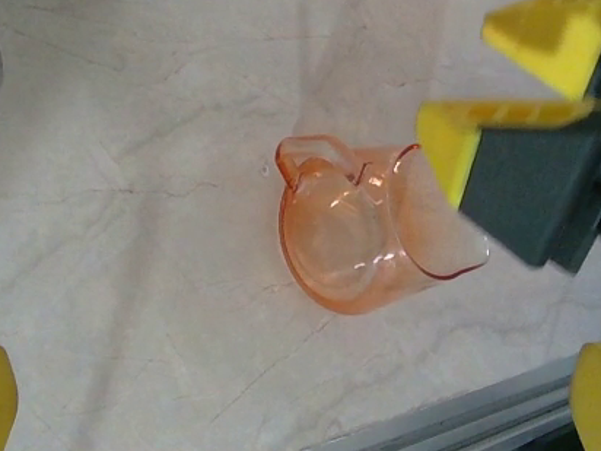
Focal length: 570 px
**Question:** Advance the TCP 30 centimeters along its approach direction: would it remain short of the jug at [362, 196]?
A) No
B) Yes
**Answer:** A) No

**Question:** In order to align with the jug at [362, 196], should the arm translate left or right?
A) right
B) left
**Answer:** A) right

